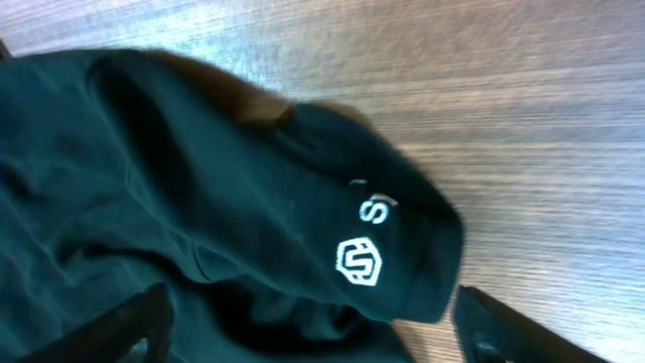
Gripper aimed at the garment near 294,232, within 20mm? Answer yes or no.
yes

